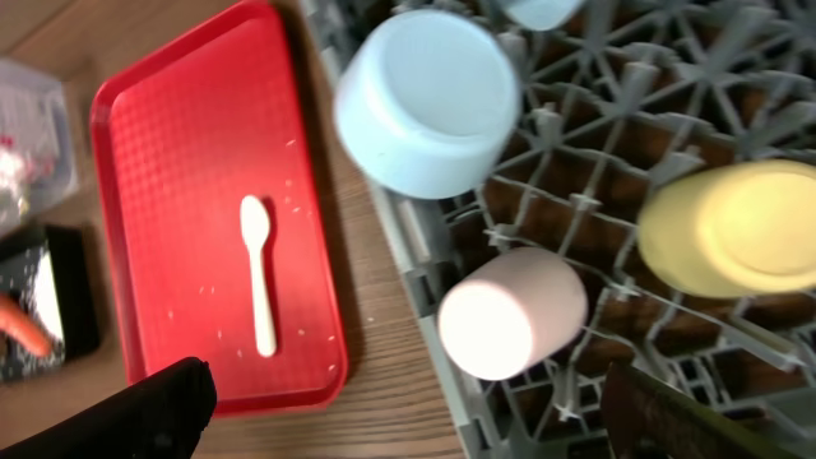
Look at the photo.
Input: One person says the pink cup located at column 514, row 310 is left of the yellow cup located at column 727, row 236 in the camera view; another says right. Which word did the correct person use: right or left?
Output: left
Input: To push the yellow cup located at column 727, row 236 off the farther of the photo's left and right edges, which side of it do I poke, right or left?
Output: right
